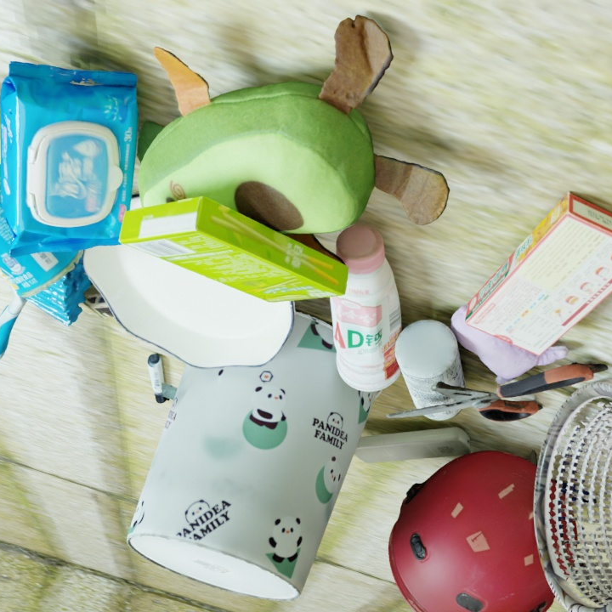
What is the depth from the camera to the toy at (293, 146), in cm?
56.7
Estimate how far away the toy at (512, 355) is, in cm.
73.0
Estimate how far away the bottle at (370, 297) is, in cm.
72.2
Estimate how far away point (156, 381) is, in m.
1.028
